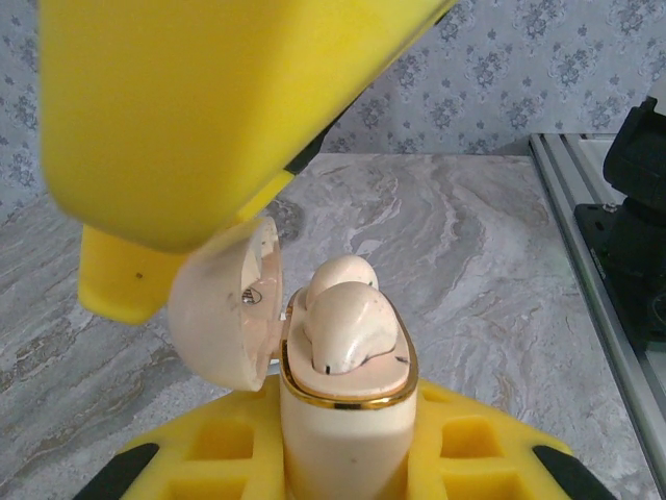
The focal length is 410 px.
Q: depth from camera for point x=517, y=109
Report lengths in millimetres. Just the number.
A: 620
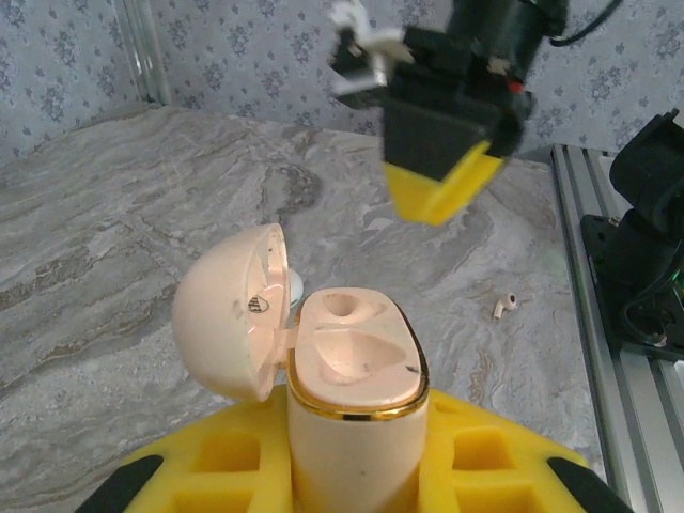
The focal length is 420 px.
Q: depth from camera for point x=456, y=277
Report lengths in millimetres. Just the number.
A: 414
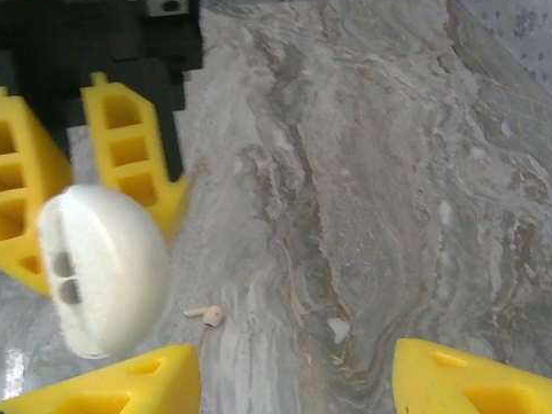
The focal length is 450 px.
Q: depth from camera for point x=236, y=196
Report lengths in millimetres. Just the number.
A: 457
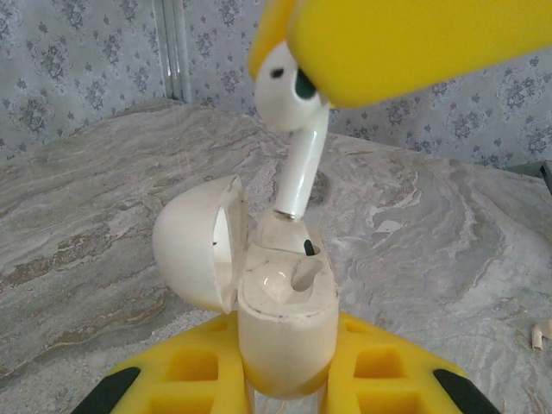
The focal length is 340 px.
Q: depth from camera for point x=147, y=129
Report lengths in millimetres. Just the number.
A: 563
